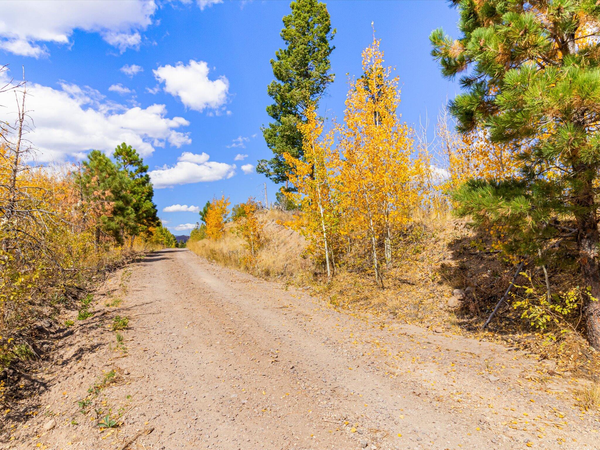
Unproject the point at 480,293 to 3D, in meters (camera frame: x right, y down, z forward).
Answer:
(4.68, 1.77, 7.46)

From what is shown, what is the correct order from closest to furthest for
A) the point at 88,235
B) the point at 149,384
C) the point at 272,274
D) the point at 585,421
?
the point at 585,421, the point at 149,384, the point at 88,235, the point at 272,274

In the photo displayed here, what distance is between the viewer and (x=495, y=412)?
11.6 feet

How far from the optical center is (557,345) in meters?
5.01

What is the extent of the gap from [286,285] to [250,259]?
15.6 feet

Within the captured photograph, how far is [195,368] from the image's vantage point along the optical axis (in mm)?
4938

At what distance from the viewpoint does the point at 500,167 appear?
22.8ft

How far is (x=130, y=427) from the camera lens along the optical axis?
3496 mm

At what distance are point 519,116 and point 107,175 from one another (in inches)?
823

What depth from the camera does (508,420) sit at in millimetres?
3375

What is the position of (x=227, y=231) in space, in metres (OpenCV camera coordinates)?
(-7.33, 0.63, 28.95)

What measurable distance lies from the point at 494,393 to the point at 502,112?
4.19 m

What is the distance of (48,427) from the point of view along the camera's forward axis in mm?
3672

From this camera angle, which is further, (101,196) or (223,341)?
(101,196)

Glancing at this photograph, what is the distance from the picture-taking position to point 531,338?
5.51 metres

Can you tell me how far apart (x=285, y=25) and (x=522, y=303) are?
20.6 metres

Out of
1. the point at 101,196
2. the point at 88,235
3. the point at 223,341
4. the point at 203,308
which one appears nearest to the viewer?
the point at 223,341

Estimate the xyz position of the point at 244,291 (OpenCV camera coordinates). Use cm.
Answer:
(-203, 243, 1057)

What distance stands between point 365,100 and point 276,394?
876 centimetres

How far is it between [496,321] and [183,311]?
25.7 ft

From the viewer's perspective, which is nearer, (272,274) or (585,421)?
(585,421)

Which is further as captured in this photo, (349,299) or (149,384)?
(349,299)

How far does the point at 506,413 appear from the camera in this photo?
3.50m
